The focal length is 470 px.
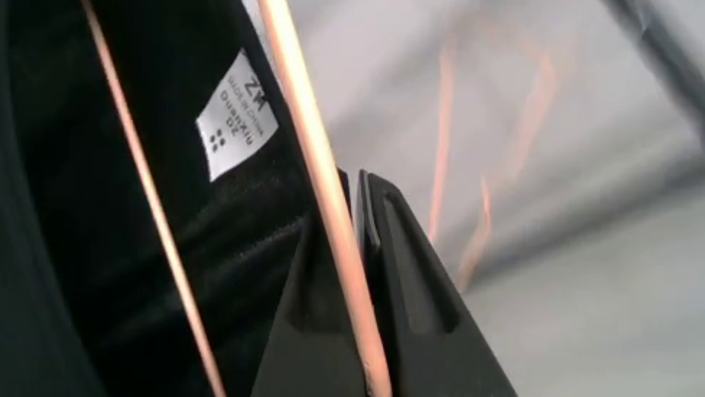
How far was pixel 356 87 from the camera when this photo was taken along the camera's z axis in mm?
1409

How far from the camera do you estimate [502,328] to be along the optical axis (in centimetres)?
131.0

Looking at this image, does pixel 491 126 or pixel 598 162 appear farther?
pixel 491 126

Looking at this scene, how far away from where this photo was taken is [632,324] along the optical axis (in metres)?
1.107

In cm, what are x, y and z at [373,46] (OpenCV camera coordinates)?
(5.7, -43.0, 133.9)

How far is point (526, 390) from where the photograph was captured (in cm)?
129.9

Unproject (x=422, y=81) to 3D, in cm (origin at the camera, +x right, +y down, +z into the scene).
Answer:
(18.8, -31.8, 129.6)

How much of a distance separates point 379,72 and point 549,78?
0.472 meters

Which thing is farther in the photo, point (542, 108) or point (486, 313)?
point (486, 313)

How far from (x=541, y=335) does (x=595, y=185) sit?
42.9 cm

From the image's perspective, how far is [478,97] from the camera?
121.0 cm

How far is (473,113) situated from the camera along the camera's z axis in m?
1.239

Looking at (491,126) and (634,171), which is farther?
(491,126)

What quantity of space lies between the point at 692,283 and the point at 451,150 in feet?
2.000

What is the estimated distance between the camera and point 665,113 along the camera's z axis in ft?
3.122

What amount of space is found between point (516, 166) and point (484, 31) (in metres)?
0.334

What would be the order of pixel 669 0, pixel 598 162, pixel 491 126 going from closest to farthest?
pixel 669 0, pixel 598 162, pixel 491 126

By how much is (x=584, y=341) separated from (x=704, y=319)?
25.1 centimetres

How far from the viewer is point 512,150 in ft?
3.871

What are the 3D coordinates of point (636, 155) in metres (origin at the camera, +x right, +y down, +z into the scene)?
(0.577, -0.088, 0.999)

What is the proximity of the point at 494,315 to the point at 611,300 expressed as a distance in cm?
28.8

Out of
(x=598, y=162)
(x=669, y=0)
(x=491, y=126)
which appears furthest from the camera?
(x=491, y=126)

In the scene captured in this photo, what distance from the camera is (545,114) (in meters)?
1.092
